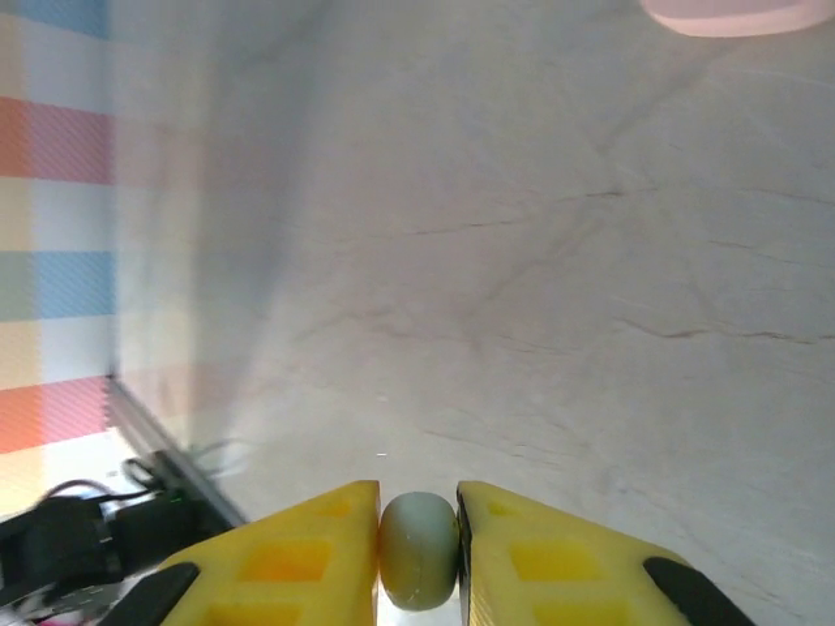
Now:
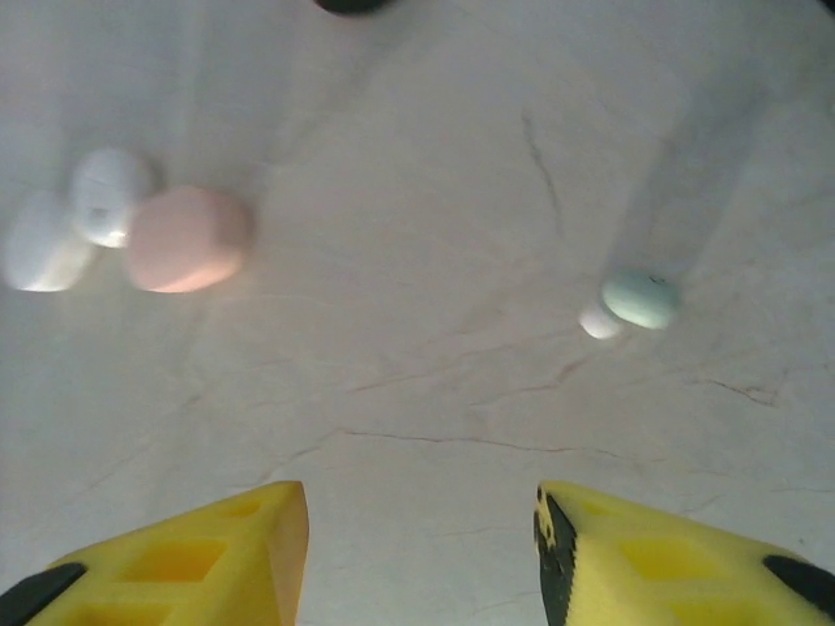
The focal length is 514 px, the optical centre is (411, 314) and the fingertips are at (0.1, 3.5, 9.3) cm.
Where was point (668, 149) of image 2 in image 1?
out of view
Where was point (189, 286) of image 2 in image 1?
[708, 30]
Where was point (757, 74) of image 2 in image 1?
out of view
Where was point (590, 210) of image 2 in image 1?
out of view
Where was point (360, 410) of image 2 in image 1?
out of view
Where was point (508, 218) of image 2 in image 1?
out of view
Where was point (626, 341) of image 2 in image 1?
out of view
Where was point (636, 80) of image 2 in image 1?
out of view
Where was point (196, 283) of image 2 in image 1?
[723, 29]
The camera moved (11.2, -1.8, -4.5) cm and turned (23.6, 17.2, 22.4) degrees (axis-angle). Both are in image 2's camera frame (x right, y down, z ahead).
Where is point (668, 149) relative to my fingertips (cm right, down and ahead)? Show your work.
Same point in image 1: out of view, so can't triangulate
Estimated depth ≈ 15.4 cm
Right of the camera = (x - centre x) · depth / focal length = (668 - 411) · 15.4 / 514 = 7.7 cm
Down from the camera = (y - centre y) · depth / focal length = (149 - 314) · 15.4 / 514 = -4.9 cm
Offset = (right, down, depth) - fingertips = (7.7, -4.9, 15.4) - (0.1, 3.5, 9.3) = (7.6, -8.4, 6.1) cm
Between the fingers? no
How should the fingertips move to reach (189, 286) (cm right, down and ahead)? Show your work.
Same point in image 1: (708, 30)
Lens distortion: small
Corrected for the turn = (708, 30) rotated by (-23.6, -17.2, -22.4) degrees = (441, 232)
Parallax in x = 441 - 189 = 252 px
Pixels from centre = 441 - 411 = 30 px
Depth = (focal length · move right - pixels from centre · move ahead) / parallax = (514 · 11.2 - 30 · (-4.5)) / 252 = (5756.8 - (-135)) / 252 = 5891.8 / 252 = 23.4 cm
Right of the camera = (x - centre x) · depth / focal length = (189 - 411) · 23.4 / 514 = -10.1 cm
Down from the camera = (y - centre y) · depth / focal length = (286 - 314) · 23.4 / 514 = -1.3 cm
Offset = (right, down, depth) - fingertips = (-10.1, -1.3, 23.4) - (0.1, 3.5, 9.3) = (-10.2, -4.8, 14.1) cm
Between the fingers? no
